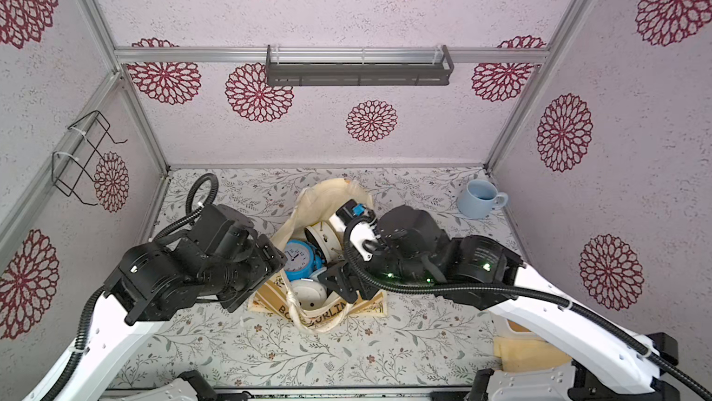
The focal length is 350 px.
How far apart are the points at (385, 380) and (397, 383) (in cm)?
2.9
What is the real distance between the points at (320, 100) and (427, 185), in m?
0.464
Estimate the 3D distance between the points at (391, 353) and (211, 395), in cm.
42.3
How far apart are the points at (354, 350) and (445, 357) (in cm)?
21.6
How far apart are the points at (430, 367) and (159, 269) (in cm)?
70.1
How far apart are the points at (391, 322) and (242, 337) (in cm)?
37.7
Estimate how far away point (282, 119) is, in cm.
113.0
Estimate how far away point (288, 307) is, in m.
0.654
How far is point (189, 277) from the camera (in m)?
0.423
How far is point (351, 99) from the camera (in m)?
1.078
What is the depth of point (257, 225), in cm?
108.0
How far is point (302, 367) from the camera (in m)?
0.818
